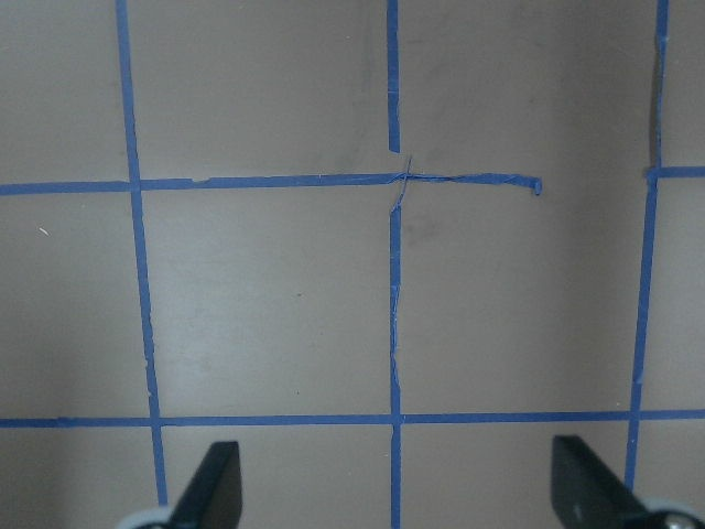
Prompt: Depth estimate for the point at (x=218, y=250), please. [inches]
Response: 19.5 inches.

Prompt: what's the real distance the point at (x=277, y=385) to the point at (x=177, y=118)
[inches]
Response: 10.8 inches.

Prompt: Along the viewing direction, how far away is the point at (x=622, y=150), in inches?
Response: 18.6 inches.

